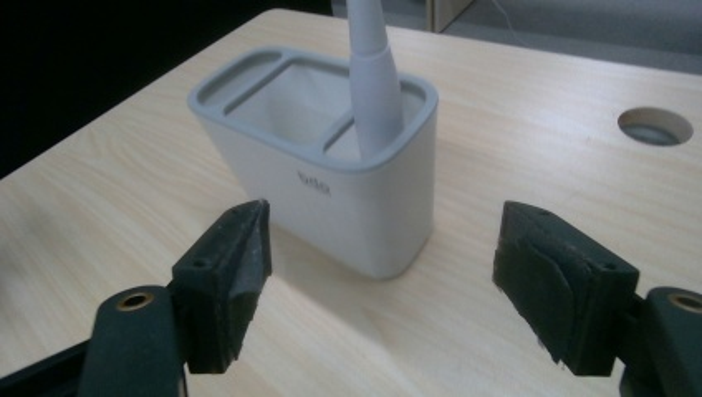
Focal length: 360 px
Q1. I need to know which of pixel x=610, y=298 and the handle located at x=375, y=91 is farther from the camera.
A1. the handle located at x=375, y=91

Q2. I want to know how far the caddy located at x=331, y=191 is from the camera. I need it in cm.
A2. 18.0 cm

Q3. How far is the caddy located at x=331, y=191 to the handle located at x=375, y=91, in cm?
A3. 5.2 cm

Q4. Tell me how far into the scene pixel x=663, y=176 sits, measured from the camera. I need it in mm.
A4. 258 mm

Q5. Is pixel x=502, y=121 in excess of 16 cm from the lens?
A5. yes

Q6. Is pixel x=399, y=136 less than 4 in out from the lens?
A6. no

